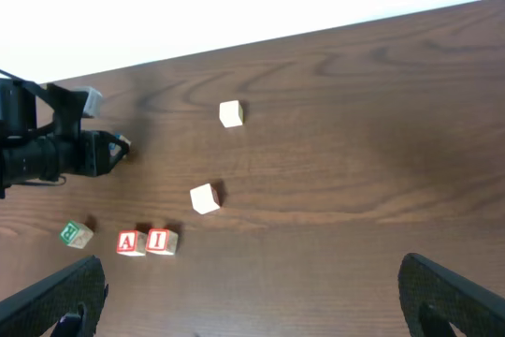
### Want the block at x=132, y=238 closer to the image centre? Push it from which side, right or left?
left

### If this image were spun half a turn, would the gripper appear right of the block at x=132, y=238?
no

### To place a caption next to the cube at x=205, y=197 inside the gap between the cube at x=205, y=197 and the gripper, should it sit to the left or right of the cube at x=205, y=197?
right

